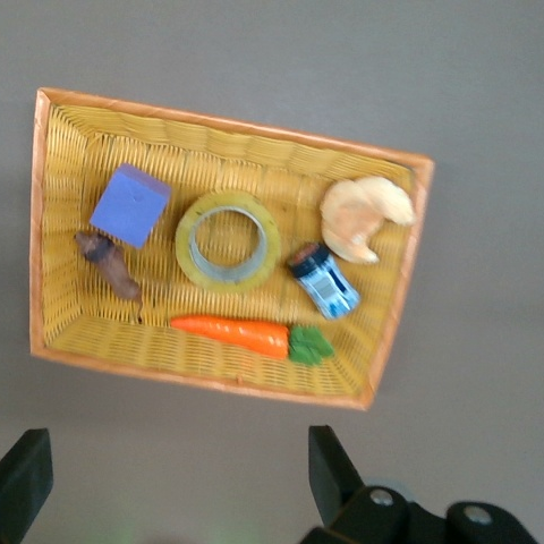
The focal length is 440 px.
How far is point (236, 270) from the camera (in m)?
0.505
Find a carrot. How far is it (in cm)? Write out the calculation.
Location: (264, 337)
Opposite edges: (176, 318), (288, 343)
Size in the image = sqrt((288 - 176)^2 + (343 - 318)^2) = 115 px
Real size: about 13.8 cm
Depth = focal length * real size / size in the image = 440 * 13.8 / 115 = 52.8 cm
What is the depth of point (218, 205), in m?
0.455
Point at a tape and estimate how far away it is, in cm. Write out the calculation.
Location: (241, 278)
Opposite edges: (176, 242), (280, 242)
Size in the image = 280 - 176 = 104 px
Real size: about 11.1 cm
Depth = focal length * real size / size in the image = 440 * 11.1 / 104 = 47.0 cm
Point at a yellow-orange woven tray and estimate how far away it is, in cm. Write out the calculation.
Location: (87, 135)
Opposite edges: (31, 221), (407, 287)
Size in the image = sqrt((407 - 31)^2 + (287 - 221)^2) = 382 px
Real size: about 39.8 cm
Depth = focal length * real size / size in the image = 440 * 39.8 / 382 = 45.8 cm
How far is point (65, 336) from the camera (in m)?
0.506
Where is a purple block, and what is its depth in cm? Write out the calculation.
Location: (133, 203)
Opposite edges: (105, 191), (157, 219)
Size in the image = sqrt((157 - 105)^2 + (219 - 191)^2) = 59 px
Real size: about 5.8 cm
Depth = focal length * real size / size in the image = 440 * 5.8 / 59 = 43.3 cm
